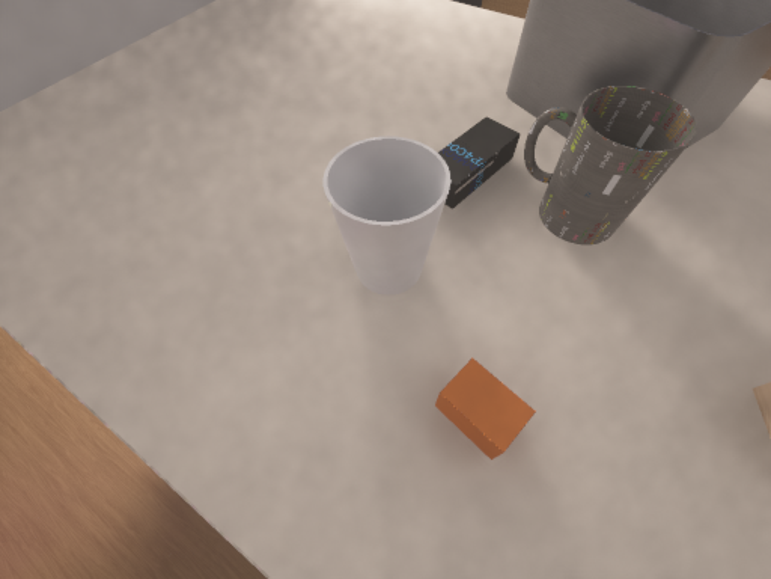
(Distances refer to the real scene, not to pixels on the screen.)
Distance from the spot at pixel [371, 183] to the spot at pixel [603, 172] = 18.5 cm
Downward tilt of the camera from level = 59°
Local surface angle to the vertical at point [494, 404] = 90°
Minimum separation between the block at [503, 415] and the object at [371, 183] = 8.5 cm
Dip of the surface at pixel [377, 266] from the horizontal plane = 83°
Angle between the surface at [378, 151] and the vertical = 7°
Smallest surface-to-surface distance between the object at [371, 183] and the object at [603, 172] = 11.8 cm
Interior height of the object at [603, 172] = 10.7 cm
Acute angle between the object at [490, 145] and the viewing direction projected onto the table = 47°
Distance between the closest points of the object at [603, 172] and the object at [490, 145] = 2.7 cm
